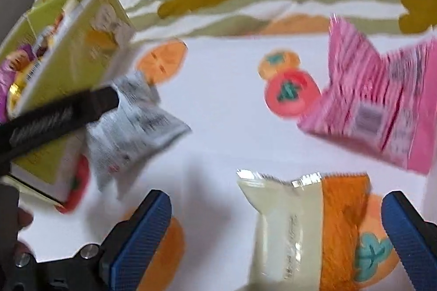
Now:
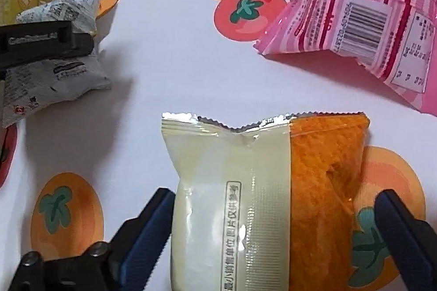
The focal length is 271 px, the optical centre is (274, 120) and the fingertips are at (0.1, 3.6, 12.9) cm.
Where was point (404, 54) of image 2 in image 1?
[394, 136]
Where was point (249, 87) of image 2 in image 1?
[293, 153]
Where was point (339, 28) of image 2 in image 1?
[354, 122]
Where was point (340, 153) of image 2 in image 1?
[351, 199]
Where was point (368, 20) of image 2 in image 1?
[371, 117]
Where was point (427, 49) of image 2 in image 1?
[411, 131]
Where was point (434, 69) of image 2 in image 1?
[417, 142]
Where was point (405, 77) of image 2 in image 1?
[395, 149]
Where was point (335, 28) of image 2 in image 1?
[351, 122]
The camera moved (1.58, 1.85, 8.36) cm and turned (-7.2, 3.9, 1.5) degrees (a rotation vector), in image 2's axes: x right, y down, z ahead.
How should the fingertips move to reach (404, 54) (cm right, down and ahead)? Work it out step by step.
In image 1: (394, 136)
Lens distortion: too large to triangulate
Estimated depth ≈ 12.6 cm
Right of the camera ≈ 6.8 cm
Down from the camera ≈ -3.4 cm
Offset = (right, down, depth) − fingertips = (6.8, -3.4, 12.6) − (0.1, 3.6, 12.9) = (6.7, -7.0, -0.3) cm
Between the fingers? no
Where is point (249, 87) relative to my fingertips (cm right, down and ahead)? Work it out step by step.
In image 1: (293, 153)
Lens distortion: small
With the camera's turn undone = (293, 153) rotated by (7.2, -3.9, -1.5) degrees = (275, 118)
Disparity in y = 118 − 87 = 31 px
Pixels from centre = 118 − 120 = -2 px
Depth = (focal length × move down − pixels from centre × move ahead) / disparity = (271 × 1.85 − (-2) × 8.36) / 31 = (501.35 − (-16.72)) / 31 = 518.07 / 31 = 16.7 cm
Right of the camera = (x − centre x) × depth / focal length = (249 − 274) × 16.7 / 271 = -1.5 cm
Down from the camera = (y − centre y) × depth / focal length = (87 − 120) × 16.7 / 271 = -2.0 cm
Offset = (right, down, depth) − fingertips = (-1.5, -2.0, 16.7) − (0.1, 3.6, 12.9) = (-1.6, -5.6, 3.8) cm
Between the fingers? no
